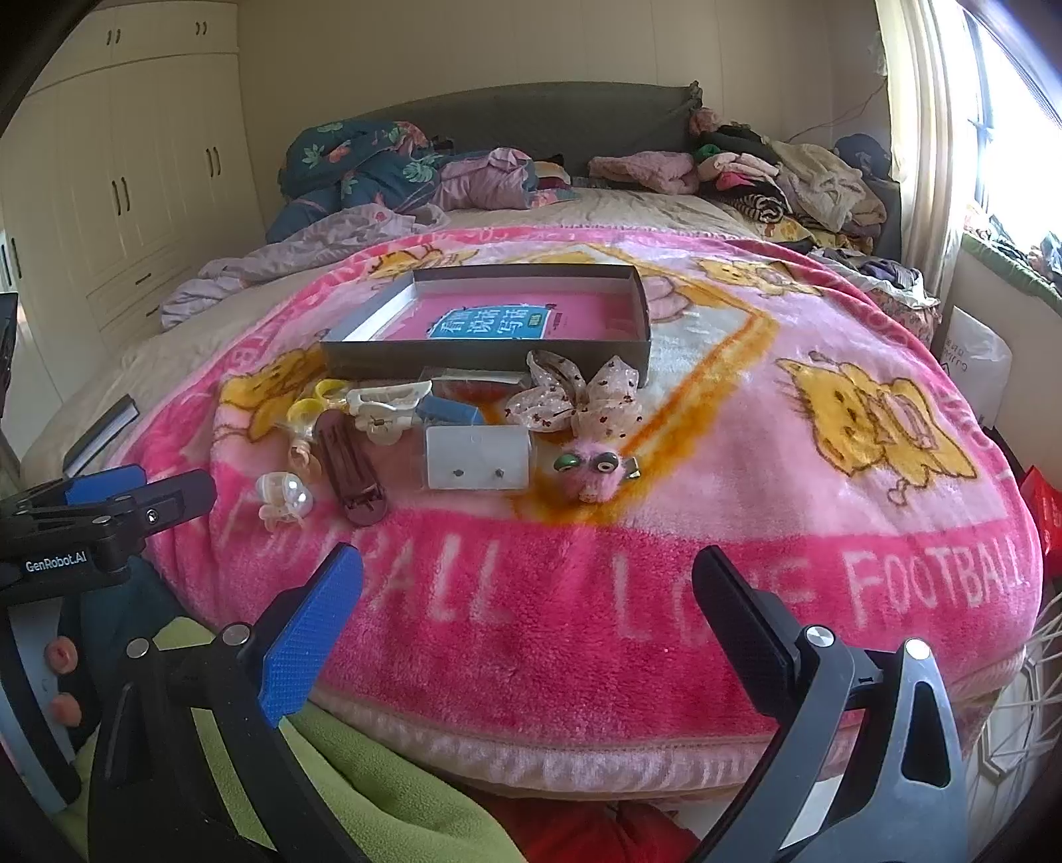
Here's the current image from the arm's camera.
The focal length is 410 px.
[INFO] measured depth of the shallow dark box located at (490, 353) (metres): 0.322
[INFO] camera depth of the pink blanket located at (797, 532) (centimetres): 20.3
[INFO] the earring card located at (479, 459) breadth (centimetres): 4.0
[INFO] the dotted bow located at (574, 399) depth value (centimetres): 28.5
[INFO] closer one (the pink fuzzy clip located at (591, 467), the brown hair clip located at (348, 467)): pink fuzzy clip
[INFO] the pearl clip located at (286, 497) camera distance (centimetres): 23.0
